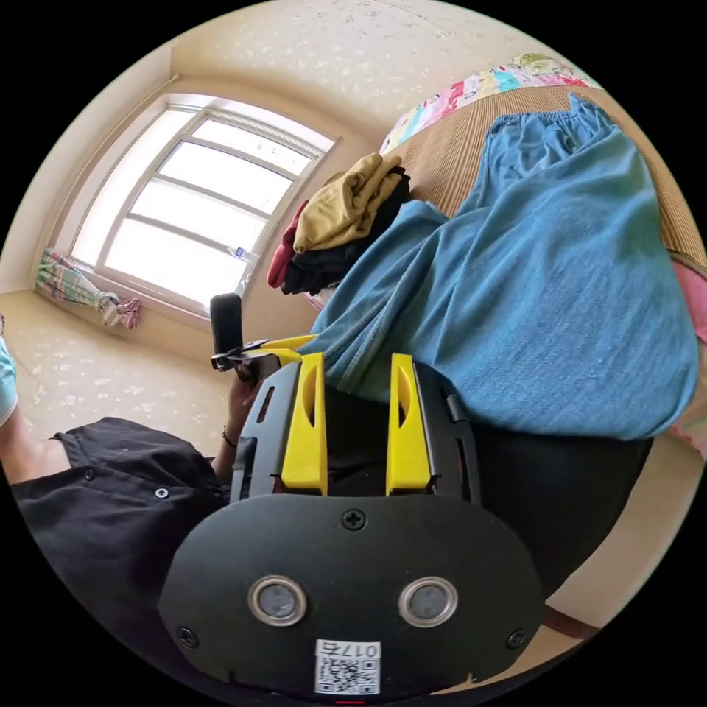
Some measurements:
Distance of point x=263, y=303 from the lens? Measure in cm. 132.5 cm.
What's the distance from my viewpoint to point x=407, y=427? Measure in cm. 7.5 cm.
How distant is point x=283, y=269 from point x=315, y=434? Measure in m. 0.652 m.
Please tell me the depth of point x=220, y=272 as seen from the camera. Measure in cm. 124.8 cm.
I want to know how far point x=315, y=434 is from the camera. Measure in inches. 2.9 in.
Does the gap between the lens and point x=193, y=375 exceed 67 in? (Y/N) N.
